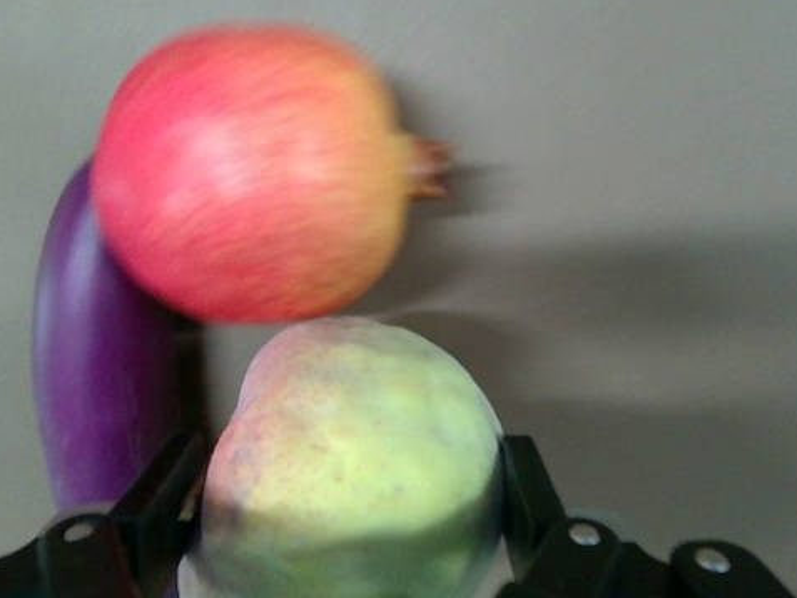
(1) Does the red fruit at (258, 172) measure over 7 inches across? Return JSON.
Solution: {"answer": false}
(2) From what you can see on screen, is the red fruit at (258, 172) up or down from the yellow-green fruit at (351, 503)? Return JSON.
Solution: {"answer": "up"}
(3) left or right: which way should the red fruit at (258, 172) move to be centred horizontally in the shot? Return JSON.
Solution: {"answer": "right"}
